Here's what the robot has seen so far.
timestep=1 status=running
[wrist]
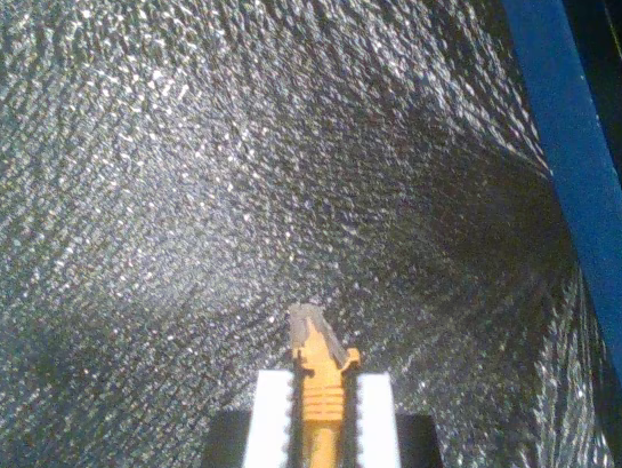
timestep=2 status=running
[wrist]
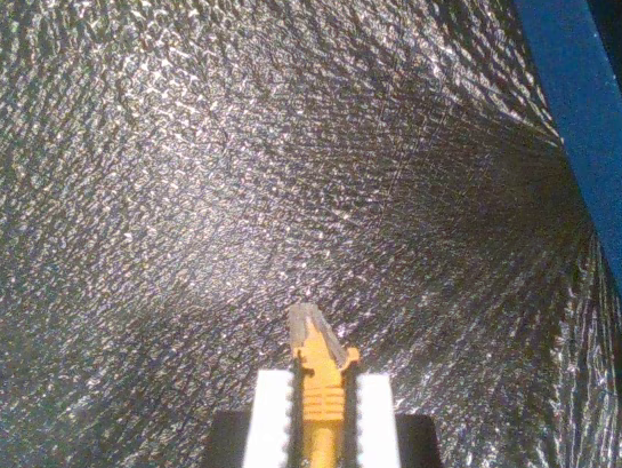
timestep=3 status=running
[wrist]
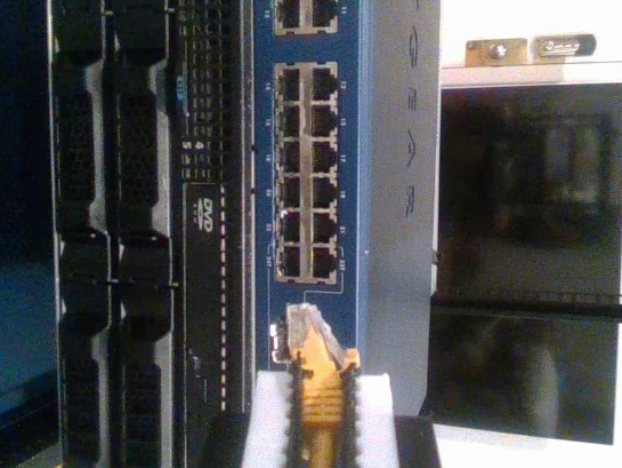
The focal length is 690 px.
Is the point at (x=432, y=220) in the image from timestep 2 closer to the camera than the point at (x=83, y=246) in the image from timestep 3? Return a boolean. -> False
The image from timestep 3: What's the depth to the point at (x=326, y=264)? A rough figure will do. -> 278 millimeters
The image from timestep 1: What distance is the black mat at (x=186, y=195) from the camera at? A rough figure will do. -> 415 millimeters
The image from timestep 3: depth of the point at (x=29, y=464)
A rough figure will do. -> 432 millimeters
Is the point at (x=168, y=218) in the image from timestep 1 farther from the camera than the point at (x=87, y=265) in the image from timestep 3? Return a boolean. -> True
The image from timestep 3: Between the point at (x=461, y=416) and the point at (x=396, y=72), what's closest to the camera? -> The point at (x=396, y=72)
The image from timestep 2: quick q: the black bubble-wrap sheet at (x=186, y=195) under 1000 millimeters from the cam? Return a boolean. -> True
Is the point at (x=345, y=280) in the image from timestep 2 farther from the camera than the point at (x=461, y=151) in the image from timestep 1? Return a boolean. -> False
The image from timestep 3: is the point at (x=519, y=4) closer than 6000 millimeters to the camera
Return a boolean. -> True
